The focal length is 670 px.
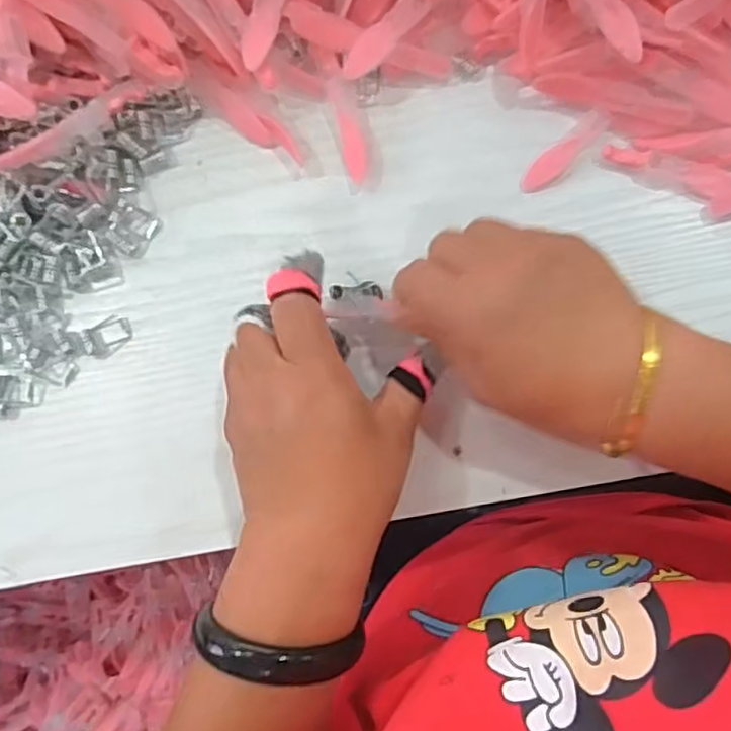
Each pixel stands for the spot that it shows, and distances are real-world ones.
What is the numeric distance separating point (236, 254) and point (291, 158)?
0.058 meters

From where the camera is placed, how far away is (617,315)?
265 millimetres

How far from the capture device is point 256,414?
29.5 centimetres

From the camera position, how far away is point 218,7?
0.356 m

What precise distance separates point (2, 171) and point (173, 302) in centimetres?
9.4

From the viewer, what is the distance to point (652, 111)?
1.083 ft

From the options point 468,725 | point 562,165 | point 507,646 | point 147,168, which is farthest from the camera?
point 147,168

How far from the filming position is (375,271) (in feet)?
1.162

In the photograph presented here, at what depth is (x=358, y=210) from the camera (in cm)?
36.0

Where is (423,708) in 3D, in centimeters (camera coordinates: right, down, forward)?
(2.4, 13.6, 25.7)

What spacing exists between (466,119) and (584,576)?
256 millimetres

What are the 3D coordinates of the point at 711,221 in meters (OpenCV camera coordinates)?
(0.181, -0.074, 0.329)

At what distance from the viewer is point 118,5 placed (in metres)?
0.350

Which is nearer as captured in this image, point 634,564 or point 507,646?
point 507,646

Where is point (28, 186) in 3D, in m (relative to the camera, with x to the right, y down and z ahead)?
(-0.157, -0.084, 0.366)

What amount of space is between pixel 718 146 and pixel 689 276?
0.066m

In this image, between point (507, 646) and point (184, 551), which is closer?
point (507, 646)

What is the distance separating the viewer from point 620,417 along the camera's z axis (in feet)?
0.870

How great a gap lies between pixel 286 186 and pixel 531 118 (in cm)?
13.2

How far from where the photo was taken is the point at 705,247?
32.9 cm

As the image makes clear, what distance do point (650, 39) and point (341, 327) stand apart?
0.206 meters

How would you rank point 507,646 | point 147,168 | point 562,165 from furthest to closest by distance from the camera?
point 147,168
point 562,165
point 507,646

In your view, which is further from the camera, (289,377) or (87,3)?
(87,3)
